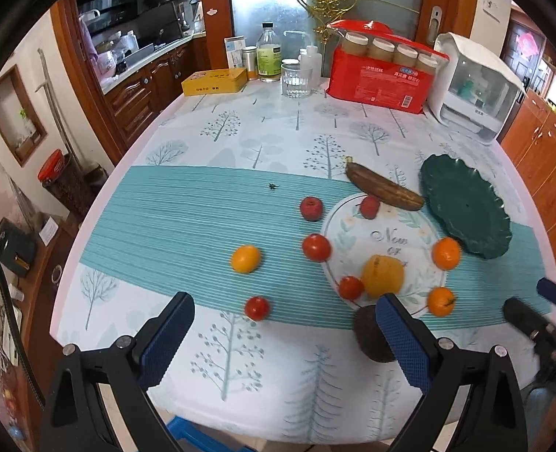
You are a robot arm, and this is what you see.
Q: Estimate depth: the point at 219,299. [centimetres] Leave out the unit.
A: 25.6
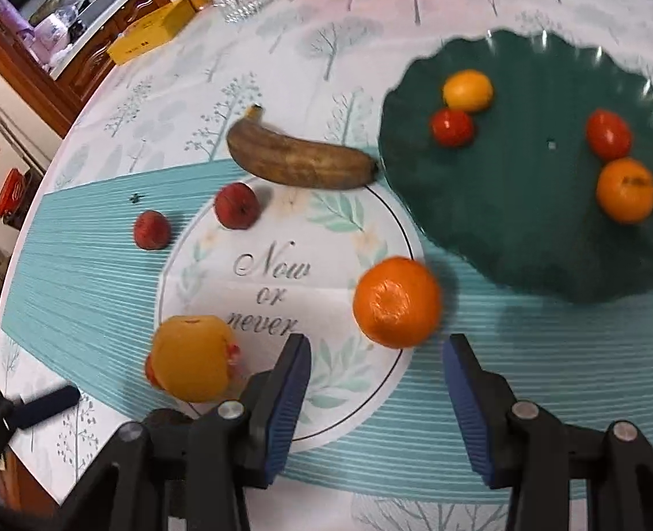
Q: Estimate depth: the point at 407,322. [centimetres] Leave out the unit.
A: 16.2
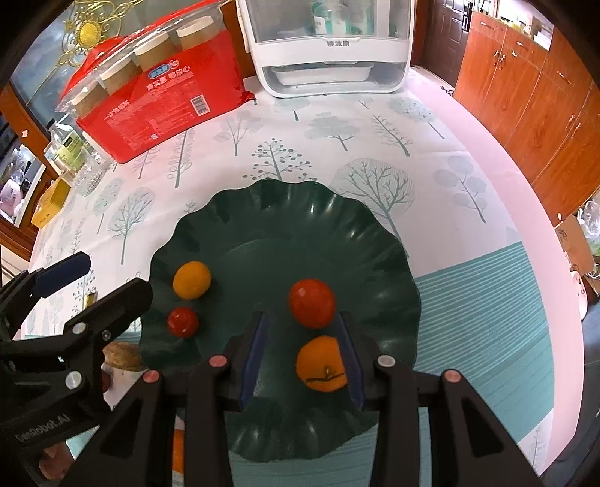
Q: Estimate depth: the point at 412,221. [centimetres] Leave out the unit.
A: 20.6
